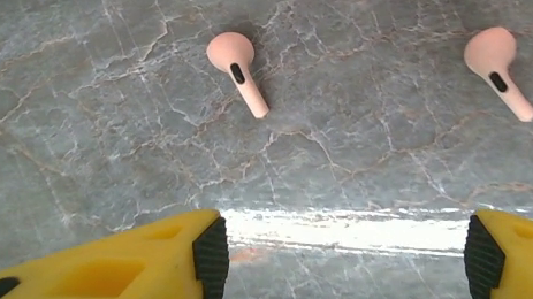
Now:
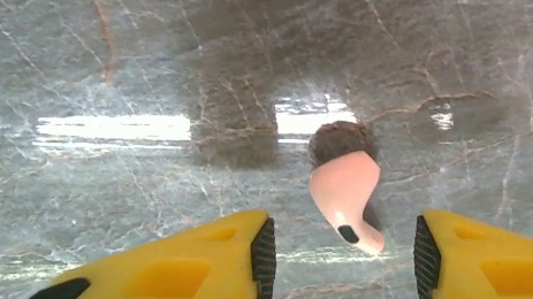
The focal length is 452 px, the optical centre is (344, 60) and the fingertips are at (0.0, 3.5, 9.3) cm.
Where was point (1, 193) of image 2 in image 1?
[291, 82]
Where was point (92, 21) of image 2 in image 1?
out of view
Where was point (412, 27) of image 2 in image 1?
out of view
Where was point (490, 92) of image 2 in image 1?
out of view
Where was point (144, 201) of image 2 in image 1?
[375, 92]
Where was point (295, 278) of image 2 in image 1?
[480, 173]
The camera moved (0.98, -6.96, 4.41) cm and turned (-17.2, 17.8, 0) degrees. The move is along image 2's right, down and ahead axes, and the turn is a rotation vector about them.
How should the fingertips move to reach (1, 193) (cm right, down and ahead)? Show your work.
Same point in image 1: (291, 82)
Lens distortion: small
Without the rotation = (291, 82) rotated by (17.2, -17.8, 0) degrees = (133, -62)
Parallax in y = -62 − 193 = -255 px
Pixels from centre = -62 − 60 = -122 px
Depth = (focal length × move down − pixels from centre × move ahead) / parallax = (452 × (-6.96) − (-122) × 4.41) / (-255) = (-3145.92 − (-538.02)) / (-255) = -2607.9 / (-255) = 10.2 cm
Right of the camera = (x − centre x) × depth / focal length = (1 − 344) × 10.2 / 452 = -7.7 cm
Down from the camera = (y − centre y) × depth / focal length = (193 − 60) × 10.2 / 452 = 3.0 cm
Offset = (right, down, depth) − fingertips = (-7.7, 3.0, 10.2) − (0.0, 3.5, 9.3) = (-7.7, -0.5, 0.9) cm
Between the fingers? no
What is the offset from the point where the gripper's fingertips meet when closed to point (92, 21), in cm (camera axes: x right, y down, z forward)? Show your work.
Same point in image 1: out of view, so can't triangulate
Estimated depth ≈ 8.7 cm
Right of the camera = (x − centre x) × depth / focal length = (92 − 344) × 8.7 / 452 = -4.9 cm
Down from the camera = (y − centre y) × depth / focal length = (21 − 60) × 8.7 / 452 = -0.8 cm
Offset = (right, down, depth) − fingertips = (-4.9, -0.8, 8.7) − (0.0, 3.5, 9.3) = (-4.9, -4.3, -0.6) cm
Between the fingers? no
